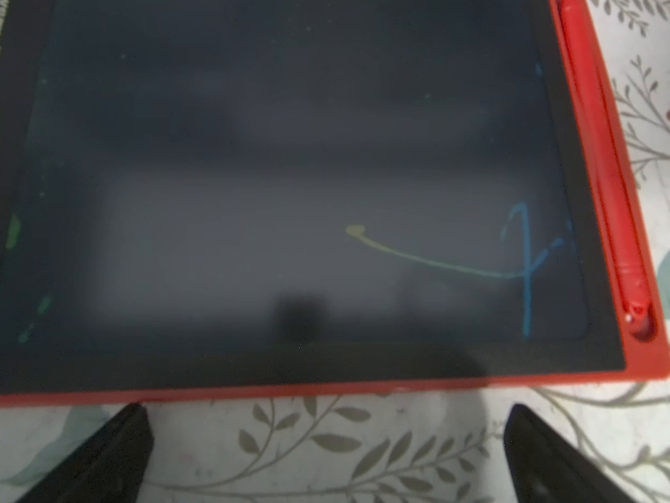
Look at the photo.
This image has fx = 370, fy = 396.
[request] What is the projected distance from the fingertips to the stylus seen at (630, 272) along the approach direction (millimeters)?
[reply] 33 mm more.
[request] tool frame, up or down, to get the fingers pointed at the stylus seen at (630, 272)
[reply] Go up.
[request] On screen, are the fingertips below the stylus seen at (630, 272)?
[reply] Yep.
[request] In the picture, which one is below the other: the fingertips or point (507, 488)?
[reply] Point (507, 488) appears below the fingertips in the picture.
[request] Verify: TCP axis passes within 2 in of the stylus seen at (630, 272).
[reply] Nope.
